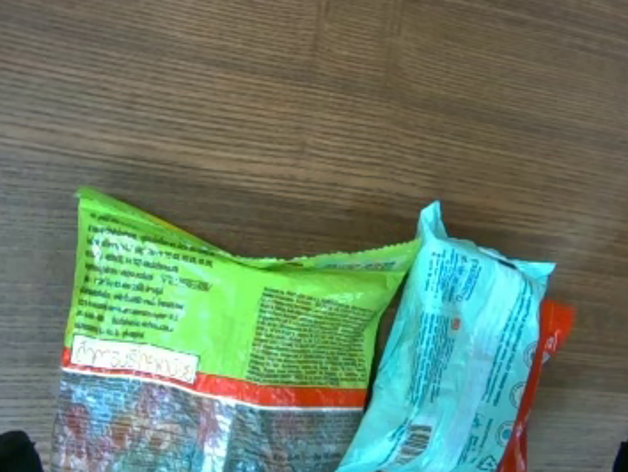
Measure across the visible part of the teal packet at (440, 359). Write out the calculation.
Real span ≈ 6.6 cm
Edges: (389, 342), (524, 387)
Apparent span = √((524 - 389)² + (387 - 342)²) = 142 px
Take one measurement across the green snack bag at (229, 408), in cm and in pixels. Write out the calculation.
Real span ≈ 12.2 cm
Edges: (61, 382), (356, 429)
Apparent span = √((356 - 61)² + (429 - 382)²) = 299 px
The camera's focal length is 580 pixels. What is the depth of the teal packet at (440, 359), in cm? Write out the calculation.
Depth = focal length · real span / apparent span = 580 · 6.6 / 142 = 27.0 cm
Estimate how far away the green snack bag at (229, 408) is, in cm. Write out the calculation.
Depth = focal length · real span / apparent span = 580 · 12.2 / 299 = 23.7 cm
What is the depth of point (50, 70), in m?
0.23
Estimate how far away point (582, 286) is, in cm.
30.8
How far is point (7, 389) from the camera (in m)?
0.24
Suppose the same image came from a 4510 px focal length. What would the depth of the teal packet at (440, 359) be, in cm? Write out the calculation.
Depth = focal length · real span / apparent span = 4510 · 6.6 / 142 = 209.6 cm
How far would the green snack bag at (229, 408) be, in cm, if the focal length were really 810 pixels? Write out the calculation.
Depth = focal length · real span / apparent span = 810 · 12.2 / 299 = 33.1 cm
